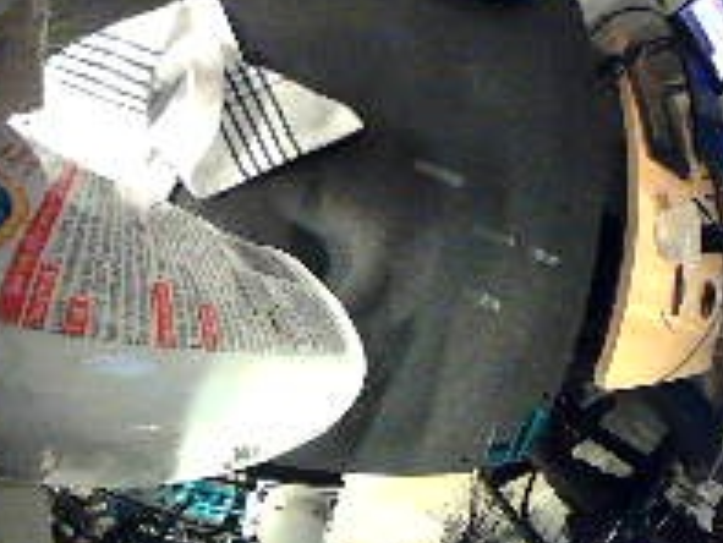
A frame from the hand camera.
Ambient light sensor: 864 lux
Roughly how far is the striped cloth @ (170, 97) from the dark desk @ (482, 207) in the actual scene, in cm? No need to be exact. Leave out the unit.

28

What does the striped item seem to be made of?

Woven fabric

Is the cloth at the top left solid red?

No, it's white with dark stripes.

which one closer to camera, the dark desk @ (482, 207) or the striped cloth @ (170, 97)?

striped cloth

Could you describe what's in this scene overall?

A dark surface fills the middle of the view, with a white cloth with dark stripes lying at the upper left. A pale, rounded object covered in small print and red marks reaches in from the left. Cables, dark parts and a tan piece with cut-out holes crowd the bottom and right edges.

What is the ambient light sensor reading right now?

The ambient light sensor reads 864 lux.

